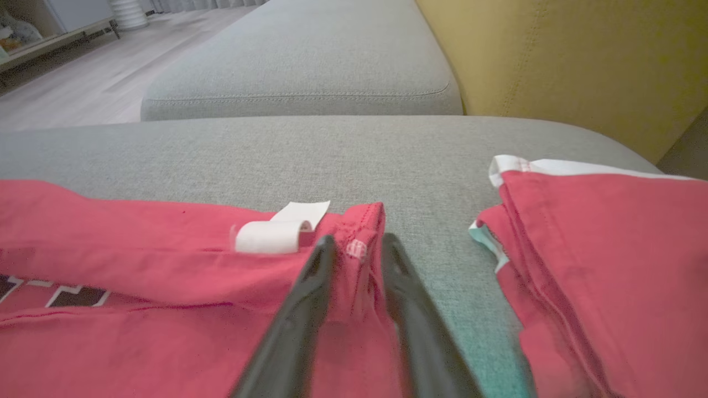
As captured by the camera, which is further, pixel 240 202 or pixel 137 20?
pixel 137 20

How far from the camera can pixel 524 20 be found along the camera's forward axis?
313mm

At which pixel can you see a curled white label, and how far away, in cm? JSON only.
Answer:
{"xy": [274, 236], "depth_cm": 10.4}

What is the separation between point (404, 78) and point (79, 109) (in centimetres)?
164.3

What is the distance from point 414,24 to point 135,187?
0.662m

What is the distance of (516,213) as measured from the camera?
12.7 cm

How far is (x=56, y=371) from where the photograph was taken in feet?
0.322

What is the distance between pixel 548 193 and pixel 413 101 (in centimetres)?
31.8

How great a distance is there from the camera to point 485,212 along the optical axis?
0.141 metres

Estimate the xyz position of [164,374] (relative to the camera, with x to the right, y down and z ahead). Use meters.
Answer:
(-0.071, 0.058, 0.099)

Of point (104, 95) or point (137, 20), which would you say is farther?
point (137, 20)

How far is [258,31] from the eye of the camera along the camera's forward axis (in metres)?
0.538

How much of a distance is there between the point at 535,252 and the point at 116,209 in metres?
0.208

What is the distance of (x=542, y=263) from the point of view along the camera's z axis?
0.355 feet

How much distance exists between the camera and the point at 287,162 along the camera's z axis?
20.7cm

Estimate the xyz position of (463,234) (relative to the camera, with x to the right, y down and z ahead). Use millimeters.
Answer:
(62, 8, 155)

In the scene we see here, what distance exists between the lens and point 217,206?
0.150m

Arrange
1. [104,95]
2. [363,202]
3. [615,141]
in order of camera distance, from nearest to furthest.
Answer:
[363,202], [615,141], [104,95]

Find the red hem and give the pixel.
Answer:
(364, 218)
